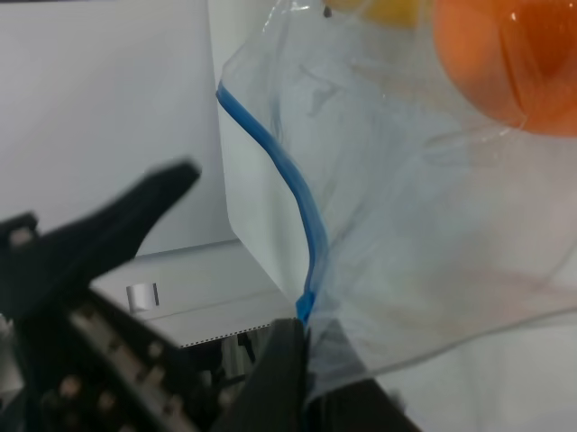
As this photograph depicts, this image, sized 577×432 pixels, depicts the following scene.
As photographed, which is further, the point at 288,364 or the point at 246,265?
the point at 246,265

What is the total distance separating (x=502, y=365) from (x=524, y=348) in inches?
0.85

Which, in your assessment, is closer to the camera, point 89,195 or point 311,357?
point 311,357

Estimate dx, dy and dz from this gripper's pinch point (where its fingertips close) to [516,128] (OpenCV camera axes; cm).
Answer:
(9.9, -7.0, 12.9)

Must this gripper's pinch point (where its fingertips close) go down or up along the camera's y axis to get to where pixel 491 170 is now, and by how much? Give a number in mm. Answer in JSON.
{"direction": "up", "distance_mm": 52}

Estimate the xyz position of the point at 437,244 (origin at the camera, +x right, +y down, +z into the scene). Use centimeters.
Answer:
(8.3, 1.6, 31.2)

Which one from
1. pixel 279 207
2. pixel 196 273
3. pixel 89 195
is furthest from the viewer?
pixel 196 273

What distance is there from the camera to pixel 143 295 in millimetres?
1081

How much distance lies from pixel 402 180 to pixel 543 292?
0.358 feet

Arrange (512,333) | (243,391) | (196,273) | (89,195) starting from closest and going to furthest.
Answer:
(243,391), (512,333), (89,195), (196,273)

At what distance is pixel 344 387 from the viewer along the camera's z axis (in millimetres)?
87

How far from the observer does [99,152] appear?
0.729 meters

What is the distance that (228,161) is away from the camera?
75.1cm

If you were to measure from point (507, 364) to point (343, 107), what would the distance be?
0.200m

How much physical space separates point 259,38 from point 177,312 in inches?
29.06

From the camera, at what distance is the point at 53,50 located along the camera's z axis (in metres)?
0.659

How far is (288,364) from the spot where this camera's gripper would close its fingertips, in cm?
2.6

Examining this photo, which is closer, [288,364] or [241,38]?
[288,364]

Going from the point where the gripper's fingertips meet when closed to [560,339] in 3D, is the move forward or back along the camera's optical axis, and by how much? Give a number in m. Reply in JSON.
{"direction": "forward", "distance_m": 0.130}

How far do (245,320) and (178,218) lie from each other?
1.525ft

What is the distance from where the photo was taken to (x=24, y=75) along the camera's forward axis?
65.7cm

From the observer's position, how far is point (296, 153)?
0.466 meters

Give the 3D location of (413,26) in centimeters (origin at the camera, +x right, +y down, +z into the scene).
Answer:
(6.7, -10.5, 30.4)

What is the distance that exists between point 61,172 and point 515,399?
0.619 m

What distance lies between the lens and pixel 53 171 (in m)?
0.717

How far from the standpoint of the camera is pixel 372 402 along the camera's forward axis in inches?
3.28

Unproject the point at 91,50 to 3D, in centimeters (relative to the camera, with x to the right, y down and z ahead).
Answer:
(-24.2, -20.2, 67.5)
